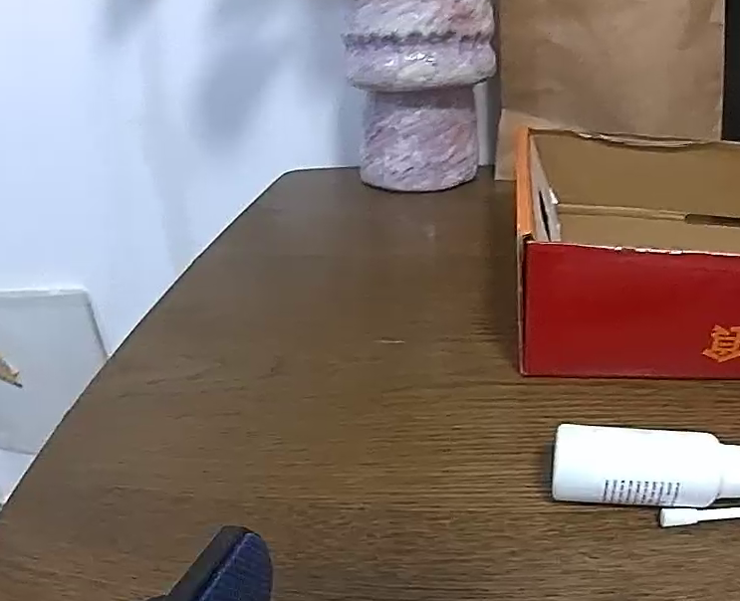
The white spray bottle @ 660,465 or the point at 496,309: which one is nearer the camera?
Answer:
white spray bottle @ 660,465
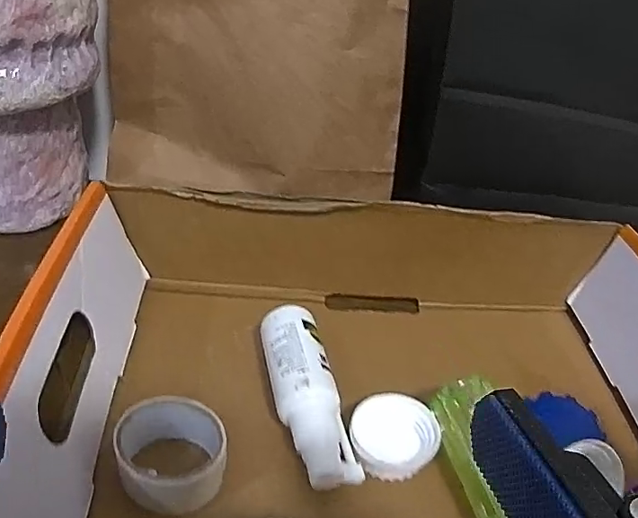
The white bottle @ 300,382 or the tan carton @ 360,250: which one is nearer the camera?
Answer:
white bottle
